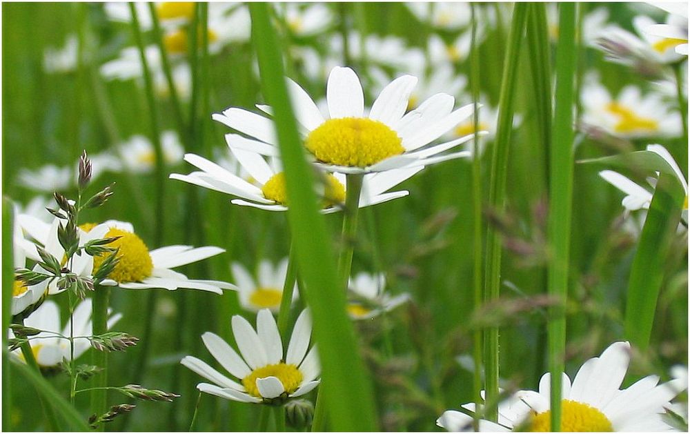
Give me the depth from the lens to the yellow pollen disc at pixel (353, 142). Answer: The yellow pollen disc at pixel (353, 142) sits about 20.3cm away.
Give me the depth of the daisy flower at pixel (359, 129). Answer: The daisy flower at pixel (359, 129) sits about 20.9cm away.
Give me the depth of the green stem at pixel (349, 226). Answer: The green stem at pixel (349, 226) sits about 19.4cm away.
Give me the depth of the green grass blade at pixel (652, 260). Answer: The green grass blade at pixel (652, 260) sits about 19.2cm away.
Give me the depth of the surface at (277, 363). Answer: The surface at (277, 363) sits about 21.4cm away.
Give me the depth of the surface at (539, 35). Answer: The surface at (539, 35) sits about 23.0cm away.
